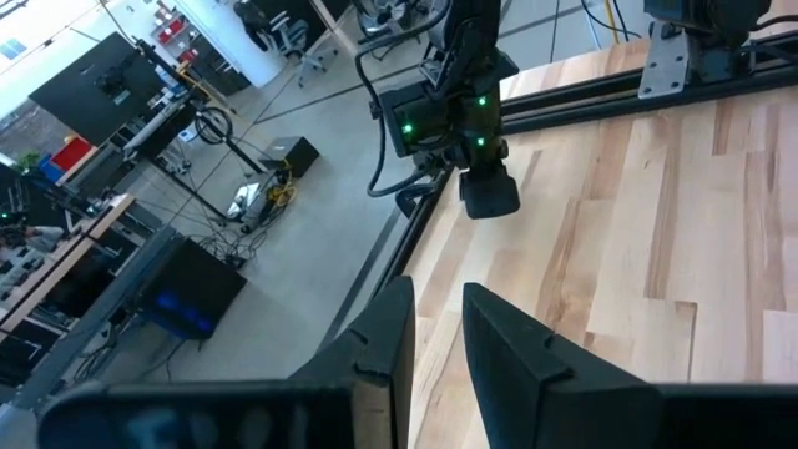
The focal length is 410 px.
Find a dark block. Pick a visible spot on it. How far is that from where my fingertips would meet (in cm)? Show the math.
Where the fingertips would meet: pixel (439, 298), depth: about 11.0 cm
Dark block: pixel (490, 197), depth: about 47.4 cm
Forward = object depth - fingertip depth = 47.4 - 11.0 = 36.4 cm
Right of the fingertips: about 9.3 cm
Down from the fingertips: about -5.5 cm
Distance = sqrt(forward^2 + right^2 + down^2) = sqrt(36.4^2 + 9.3^2 + (-5.5)^2) = 38.0 cm
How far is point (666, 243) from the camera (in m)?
0.406
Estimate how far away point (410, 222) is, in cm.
64.3
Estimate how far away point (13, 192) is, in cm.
257.1
